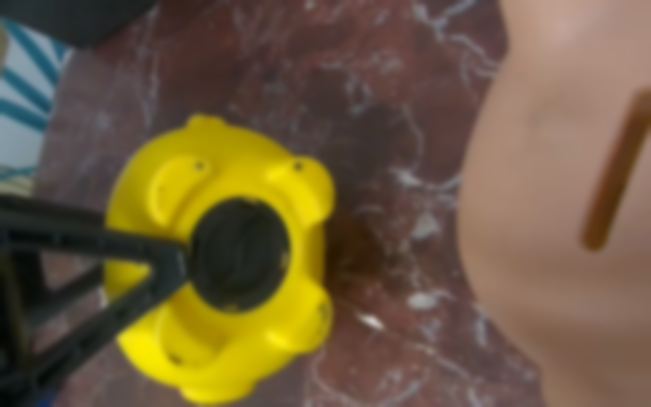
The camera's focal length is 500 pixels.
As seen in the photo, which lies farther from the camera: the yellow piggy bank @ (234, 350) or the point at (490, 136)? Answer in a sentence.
When the yellow piggy bank @ (234, 350) and the point at (490, 136) are compared by camera distance, the farther is the yellow piggy bank @ (234, 350).
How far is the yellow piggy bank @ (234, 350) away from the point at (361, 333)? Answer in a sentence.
Measured point to point, the yellow piggy bank @ (234, 350) and the point at (361, 333) are 0.08 m apart.
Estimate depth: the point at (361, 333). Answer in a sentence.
The range from the camera to the point at (361, 333) is 0.25 m.
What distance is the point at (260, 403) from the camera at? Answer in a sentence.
The point at (260, 403) is at a depth of 0.28 m.
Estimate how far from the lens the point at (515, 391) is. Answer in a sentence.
The distance from the camera to the point at (515, 391) is 0.21 m.
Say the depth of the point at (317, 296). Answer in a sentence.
Seen from the camera, the point at (317, 296) lies at a depth of 0.21 m.
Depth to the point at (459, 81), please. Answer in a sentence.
The z-distance from the camera to the point at (459, 81) is 0.25 m.
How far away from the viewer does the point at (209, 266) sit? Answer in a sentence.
Looking through the camera, the point at (209, 266) is about 0.20 m away.
